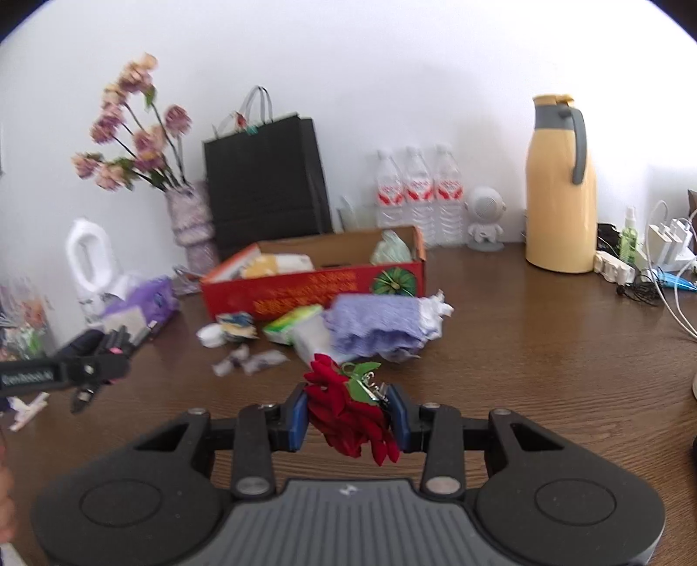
- depth of the red fabric rose at (344, 414) (centimeters): 12.2
- farthest of the spot at pixel (411, 414) and the spot at pixel (252, 254): spot at pixel (252, 254)
- less depth (the spot at pixel (351, 406) vs the spot at pixel (429, 313)): spot at pixel (351, 406)
- distance from camera to the spot at pixel (394, 400) (centimeters): 11.3
- the spot at pixel (340, 346) distance from lens (centimeters): 29.2
